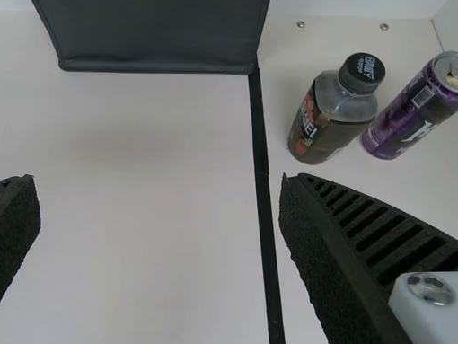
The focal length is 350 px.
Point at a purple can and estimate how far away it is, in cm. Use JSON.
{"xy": [422, 108], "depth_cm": 38.6}
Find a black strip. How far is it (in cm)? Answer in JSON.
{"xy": [264, 163], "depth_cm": 48.3}
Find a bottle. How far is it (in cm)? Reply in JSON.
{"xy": [332, 112], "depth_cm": 37.5}
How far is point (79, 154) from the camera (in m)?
0.48
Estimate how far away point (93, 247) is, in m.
0.43
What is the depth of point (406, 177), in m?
0.48
